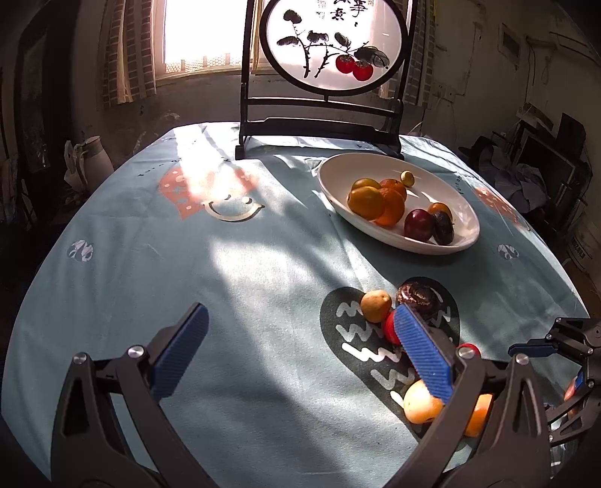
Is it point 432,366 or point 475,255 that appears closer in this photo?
point 432,366

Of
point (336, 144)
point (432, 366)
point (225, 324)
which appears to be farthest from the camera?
point (336, 144)

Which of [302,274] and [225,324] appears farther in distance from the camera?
[302,274]

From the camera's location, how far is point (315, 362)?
155mm

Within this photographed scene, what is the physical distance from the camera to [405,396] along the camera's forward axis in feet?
0.421

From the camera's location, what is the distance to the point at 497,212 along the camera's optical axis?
0.342 metres

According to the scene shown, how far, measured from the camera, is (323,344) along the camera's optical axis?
0.550ft

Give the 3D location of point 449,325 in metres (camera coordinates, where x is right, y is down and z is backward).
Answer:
(0.147, 0.086, -0.182)

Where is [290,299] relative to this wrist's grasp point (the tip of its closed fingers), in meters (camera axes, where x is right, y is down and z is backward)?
(-0.009, 0.018, -0.064)

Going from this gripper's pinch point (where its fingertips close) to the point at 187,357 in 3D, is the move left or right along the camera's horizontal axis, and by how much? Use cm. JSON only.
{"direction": "left", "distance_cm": 4.8}

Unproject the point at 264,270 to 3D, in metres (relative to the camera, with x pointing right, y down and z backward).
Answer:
(-0.034, 0.030, -0.216)

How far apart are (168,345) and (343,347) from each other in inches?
5.39

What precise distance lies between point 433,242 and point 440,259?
24 mm

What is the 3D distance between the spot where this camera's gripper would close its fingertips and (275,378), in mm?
68

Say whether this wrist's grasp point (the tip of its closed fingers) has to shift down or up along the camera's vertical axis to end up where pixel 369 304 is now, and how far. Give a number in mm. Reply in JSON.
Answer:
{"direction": "down", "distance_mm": 20}

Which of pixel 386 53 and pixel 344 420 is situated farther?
pixel 386 53

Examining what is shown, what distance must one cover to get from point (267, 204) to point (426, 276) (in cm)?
21.5

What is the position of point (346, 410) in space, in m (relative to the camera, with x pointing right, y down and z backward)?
(0.032, 0.121, -0.126)

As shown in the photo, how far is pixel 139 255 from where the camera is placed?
20.4 cm

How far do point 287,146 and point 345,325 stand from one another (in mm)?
396

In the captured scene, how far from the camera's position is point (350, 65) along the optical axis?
36.7cm

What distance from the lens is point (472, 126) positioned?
1003mm

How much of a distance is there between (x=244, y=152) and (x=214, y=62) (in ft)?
2.463

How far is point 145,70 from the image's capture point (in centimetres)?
64.0

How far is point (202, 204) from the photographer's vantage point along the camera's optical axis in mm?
280

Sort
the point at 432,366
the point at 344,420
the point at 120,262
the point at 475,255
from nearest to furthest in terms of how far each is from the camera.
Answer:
the point at 432,366 → the point at 344,420 → the point at 120,262 → the point at 475,255

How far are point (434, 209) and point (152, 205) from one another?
0.381 meters
